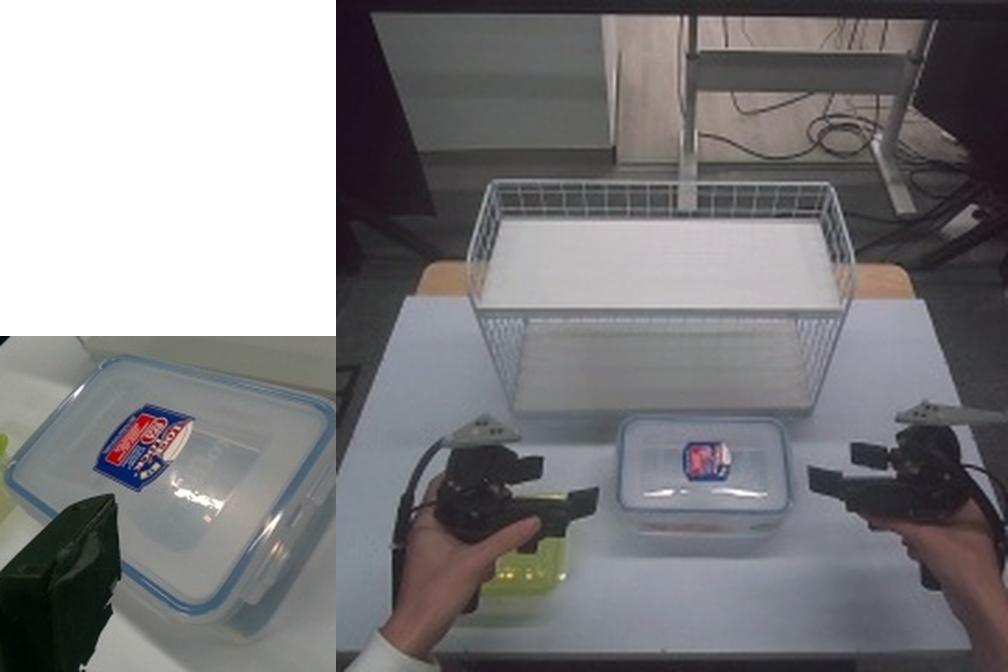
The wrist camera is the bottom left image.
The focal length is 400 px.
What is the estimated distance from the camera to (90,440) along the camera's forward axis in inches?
9.90

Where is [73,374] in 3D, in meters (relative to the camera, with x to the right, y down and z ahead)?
(-0.100, -0.141, 0.453)

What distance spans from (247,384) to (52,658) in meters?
0.184

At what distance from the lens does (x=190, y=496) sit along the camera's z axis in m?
0.192

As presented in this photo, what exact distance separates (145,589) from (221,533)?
41 millimetres

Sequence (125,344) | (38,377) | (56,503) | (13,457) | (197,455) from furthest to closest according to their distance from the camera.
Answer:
(38,377)
(125,344)
(13,457)
(56,503)
(197,455)

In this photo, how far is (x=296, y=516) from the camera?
0.171 m

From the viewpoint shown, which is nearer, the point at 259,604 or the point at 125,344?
the point at 259,604

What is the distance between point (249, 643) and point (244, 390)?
137 mm

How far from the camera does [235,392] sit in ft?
0.710

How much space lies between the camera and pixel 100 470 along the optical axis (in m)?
0.232

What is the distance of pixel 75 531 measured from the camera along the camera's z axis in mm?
71

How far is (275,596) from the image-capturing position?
22.2 cm

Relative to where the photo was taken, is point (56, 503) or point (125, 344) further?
point (125, 344)

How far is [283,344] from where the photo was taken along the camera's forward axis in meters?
0.304

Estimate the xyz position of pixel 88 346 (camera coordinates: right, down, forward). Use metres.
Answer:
(-0.083, -0.169, 0.443)

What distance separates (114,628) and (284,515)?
14.4 centimetres

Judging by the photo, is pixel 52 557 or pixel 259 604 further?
pixel 259 604

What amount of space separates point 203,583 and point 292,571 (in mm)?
80

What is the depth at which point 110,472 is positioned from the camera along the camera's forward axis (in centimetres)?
22.7

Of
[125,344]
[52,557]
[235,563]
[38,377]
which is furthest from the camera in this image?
[38,377]

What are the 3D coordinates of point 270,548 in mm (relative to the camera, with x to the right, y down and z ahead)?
(43, 19, 166)
